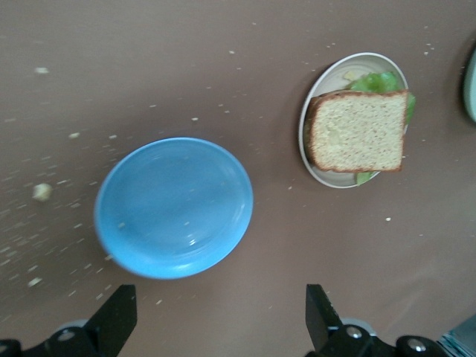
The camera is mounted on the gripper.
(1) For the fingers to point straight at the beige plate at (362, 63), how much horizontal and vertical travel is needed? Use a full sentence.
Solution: Move 184 mm to the right and 208 mm up to align with the beige plate at (362, 63).
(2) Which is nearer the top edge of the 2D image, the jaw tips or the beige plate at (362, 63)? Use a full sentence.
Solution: The beige plate at (362, 63) is nearer the top of the 2D image than the jaw tips.
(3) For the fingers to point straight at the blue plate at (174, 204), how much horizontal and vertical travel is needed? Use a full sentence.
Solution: Move 78 mm to the left and 13 mm up to align with the blue plate at (174, 204).
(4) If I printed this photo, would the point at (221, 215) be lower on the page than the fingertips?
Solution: No.
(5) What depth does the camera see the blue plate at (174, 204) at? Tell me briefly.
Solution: Roughly 384 mm.
